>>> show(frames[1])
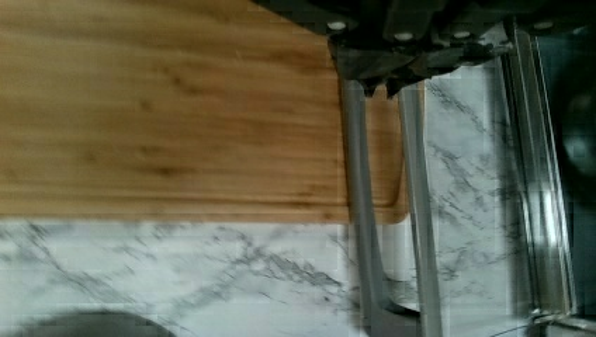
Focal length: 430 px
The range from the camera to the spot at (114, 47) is 32.3 centimeters.
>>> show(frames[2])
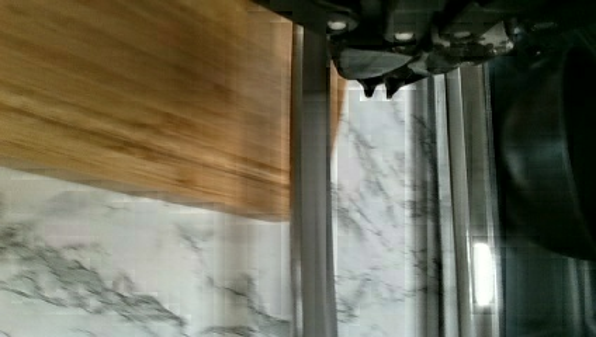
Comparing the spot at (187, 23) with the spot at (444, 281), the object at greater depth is the spot at (444, 281).
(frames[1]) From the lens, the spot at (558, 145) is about 40.5 centimeters away.
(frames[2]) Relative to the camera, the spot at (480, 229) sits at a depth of 30.3 centimeters.
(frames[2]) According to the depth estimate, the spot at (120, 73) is 16.7 centimeters from the camera.
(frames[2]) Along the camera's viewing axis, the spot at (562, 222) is 29.2 centimeters out.
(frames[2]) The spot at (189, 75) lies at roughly 18.8 centimeters from the camera.
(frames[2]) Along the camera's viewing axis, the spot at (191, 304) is 19.7 centimeters out.
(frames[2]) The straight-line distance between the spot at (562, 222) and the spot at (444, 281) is 8.8 centimeters.
